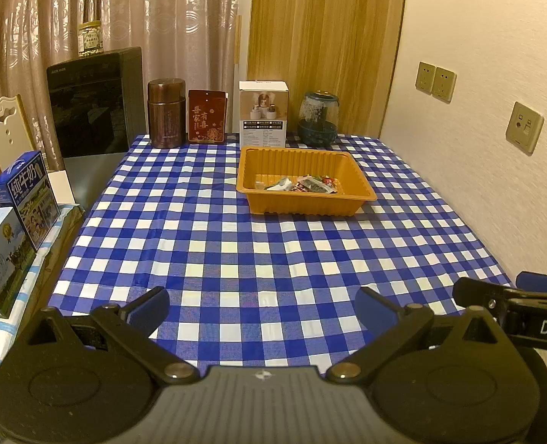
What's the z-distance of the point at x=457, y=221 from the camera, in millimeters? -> The camera is 613 mm from the point at x=457, y=221.
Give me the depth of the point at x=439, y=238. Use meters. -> The point at x=439, y=238 sits about 0.55 m away.
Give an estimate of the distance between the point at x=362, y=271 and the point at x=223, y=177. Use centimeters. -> That's roughly 39 cm.
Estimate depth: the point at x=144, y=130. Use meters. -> Around 1.04 m.
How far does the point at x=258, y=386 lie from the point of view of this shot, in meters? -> The depth is 0.06 m.
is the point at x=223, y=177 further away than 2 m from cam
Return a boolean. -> False
